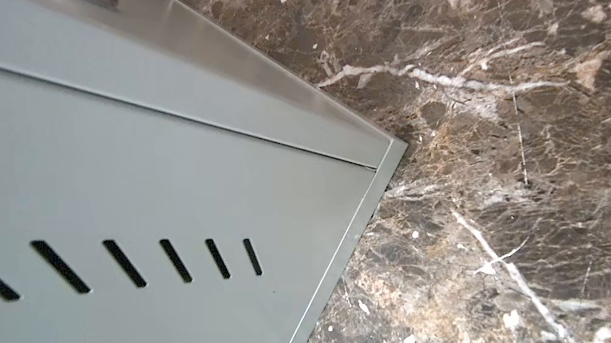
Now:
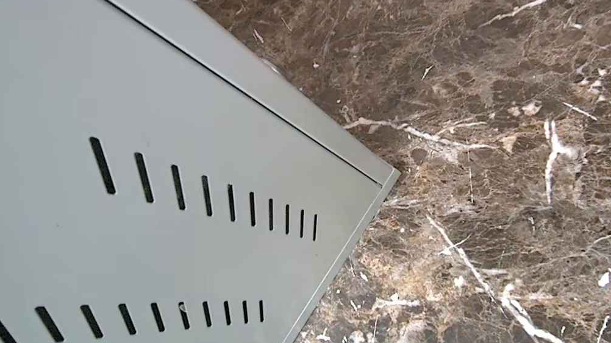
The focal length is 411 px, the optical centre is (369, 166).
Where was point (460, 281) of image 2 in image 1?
[514, 320]
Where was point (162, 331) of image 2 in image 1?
out of view
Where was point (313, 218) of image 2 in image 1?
[241, 245]
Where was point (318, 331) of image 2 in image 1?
out of view
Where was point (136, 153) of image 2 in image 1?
out of view
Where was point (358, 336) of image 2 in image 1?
out of view
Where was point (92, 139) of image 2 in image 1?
out of view
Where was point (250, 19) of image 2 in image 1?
out of view
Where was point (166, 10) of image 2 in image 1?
out of view
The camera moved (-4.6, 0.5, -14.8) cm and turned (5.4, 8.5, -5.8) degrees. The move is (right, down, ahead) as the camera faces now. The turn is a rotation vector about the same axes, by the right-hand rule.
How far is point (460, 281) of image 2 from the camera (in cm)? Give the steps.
Same point in image 1: (514, 320)
Lens distortion: small, but non-square pixels can throw off triangulation
Depth by eye ~ 36.1 cm
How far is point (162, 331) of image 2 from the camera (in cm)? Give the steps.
Same point in image 1: out of view, so can't triangulate
Depth by eye ~ 24.9 cm
